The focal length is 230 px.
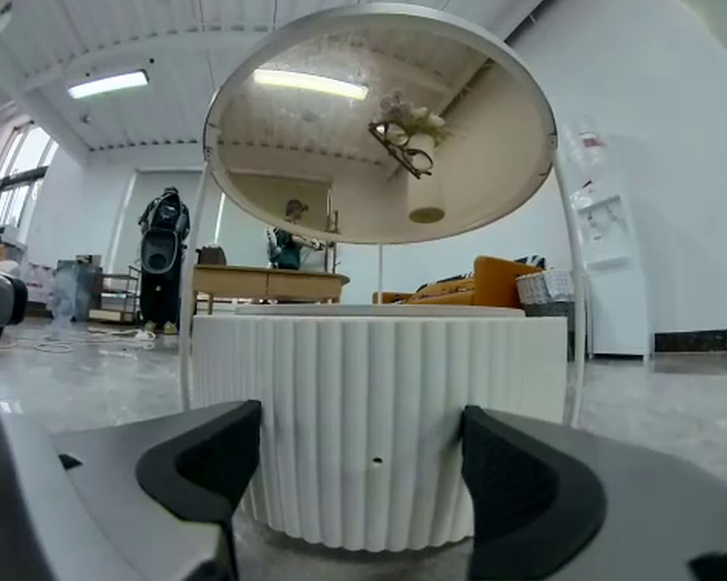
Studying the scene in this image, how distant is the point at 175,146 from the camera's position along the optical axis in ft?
9.572

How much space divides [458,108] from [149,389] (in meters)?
0.827

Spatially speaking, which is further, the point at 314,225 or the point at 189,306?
the point at 314,225

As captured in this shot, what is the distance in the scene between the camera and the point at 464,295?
1296mm

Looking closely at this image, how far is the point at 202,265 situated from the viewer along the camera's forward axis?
1.058 meters

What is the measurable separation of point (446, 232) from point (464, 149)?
1.057ft

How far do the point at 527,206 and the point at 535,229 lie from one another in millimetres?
210

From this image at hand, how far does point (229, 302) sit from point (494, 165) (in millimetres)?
3656

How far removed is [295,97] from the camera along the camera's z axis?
226 mm

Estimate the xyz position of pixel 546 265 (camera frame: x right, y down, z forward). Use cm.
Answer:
(130.2, -18.3, 140.7)

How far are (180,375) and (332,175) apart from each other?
0.408 m

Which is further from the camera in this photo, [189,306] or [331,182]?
[331,182]

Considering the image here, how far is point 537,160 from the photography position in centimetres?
28.5

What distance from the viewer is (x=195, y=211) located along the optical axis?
0.282 meters

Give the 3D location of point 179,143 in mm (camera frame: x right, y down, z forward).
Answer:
(-3140, -2548, 2913)

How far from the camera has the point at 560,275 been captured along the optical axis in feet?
2.815

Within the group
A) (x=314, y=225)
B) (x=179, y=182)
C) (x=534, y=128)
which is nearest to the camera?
(x=534, y=128)

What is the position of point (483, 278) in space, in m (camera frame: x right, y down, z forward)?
(0.647, -0.063, 1.173)

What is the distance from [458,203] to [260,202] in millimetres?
432

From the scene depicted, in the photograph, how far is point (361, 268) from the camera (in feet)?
12.296

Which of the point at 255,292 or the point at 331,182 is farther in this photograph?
the point at 255,292

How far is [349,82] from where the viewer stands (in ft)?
0.695

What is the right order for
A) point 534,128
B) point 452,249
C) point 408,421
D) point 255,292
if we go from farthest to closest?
1. point 452,249
2. point 255,292
3. point 534,128
4. point 408,421
